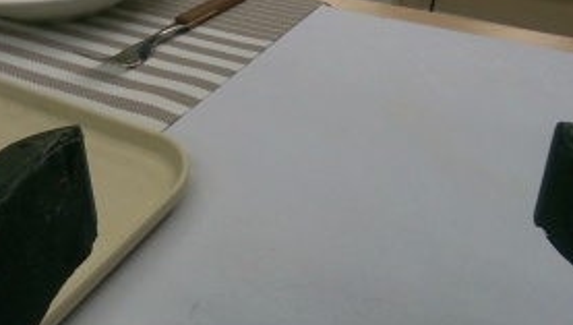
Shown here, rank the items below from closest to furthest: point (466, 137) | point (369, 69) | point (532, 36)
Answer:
1. point (466, 137)
2. point (369, 69)
3. point (532, 36)

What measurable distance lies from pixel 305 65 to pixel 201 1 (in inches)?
6.44

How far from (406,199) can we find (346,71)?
137 mm

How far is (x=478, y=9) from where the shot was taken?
1417 mm

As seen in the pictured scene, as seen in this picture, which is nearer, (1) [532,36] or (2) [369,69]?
(2) [369,69]

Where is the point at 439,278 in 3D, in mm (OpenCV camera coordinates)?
(62, 47, 184)

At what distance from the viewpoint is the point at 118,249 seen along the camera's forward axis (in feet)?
0.569

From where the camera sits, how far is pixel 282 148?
0.249 m

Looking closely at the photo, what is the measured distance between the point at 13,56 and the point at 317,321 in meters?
0.295

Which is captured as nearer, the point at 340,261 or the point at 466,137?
the point at 340,261

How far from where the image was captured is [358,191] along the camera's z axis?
224 millimetres

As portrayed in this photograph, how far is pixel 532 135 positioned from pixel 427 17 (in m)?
0.248

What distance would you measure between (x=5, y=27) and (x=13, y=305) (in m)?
0.379

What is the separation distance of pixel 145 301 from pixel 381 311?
3.50 inches

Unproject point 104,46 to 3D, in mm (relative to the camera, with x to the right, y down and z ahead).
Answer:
(-141, -90, 343)

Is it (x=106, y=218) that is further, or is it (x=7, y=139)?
(x=7, y=139)

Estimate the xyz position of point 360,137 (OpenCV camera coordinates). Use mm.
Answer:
(43, -15, 261)

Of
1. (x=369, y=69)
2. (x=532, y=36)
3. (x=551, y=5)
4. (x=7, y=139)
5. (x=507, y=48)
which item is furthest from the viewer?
(x=551, y=5)

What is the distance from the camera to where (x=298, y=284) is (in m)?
0.179

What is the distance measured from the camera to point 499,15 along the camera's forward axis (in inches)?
55.27

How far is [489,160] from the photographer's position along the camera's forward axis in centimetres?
24.8

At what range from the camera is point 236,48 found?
34.9cm

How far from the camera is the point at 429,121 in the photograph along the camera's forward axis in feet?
0.911
